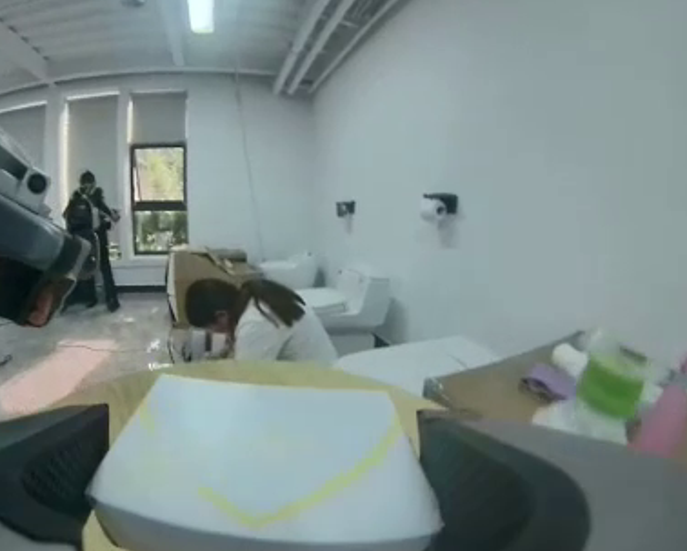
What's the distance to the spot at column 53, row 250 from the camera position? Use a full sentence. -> From the lens, the spot at column 53, row 250 is about 0.09 metres away.
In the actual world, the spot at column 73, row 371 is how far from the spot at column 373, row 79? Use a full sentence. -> Between the spot at column 73, row 371 and the spot at column 373, row 79, the distance is 2.66 metres.
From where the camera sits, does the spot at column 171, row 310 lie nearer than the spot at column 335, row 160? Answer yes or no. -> Yes
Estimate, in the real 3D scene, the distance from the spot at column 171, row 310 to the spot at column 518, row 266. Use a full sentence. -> Between the spot at column 171, row 310 and the spot at column 518, row 266, the distance is 2.11 metres.
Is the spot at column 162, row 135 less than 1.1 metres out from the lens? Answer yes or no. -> No
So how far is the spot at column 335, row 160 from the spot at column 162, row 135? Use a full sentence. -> The distance of the spot at column 335, row 160 from the spot at column 162, row 135 is about 1.89 metres.
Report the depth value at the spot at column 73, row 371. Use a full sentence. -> From the viewpoint of this photo, the spot at column 73, row 371 is 0.99 metres away.
